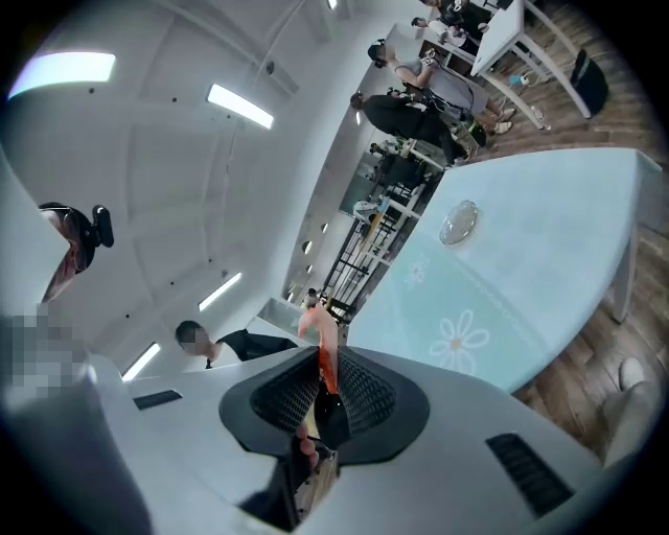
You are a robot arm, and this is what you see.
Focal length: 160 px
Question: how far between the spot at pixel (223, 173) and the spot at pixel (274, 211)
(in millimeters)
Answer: roughly 1378 mm

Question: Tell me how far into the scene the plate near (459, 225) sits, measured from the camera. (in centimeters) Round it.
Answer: roughly 41 cm

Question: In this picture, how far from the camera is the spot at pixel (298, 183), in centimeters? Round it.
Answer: roughly 314 cm

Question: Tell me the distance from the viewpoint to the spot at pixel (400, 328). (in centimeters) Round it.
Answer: roughly 52 cm

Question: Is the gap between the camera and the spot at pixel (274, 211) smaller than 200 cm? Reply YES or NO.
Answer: NO

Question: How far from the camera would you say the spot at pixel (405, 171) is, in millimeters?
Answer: roughly 2379 mm

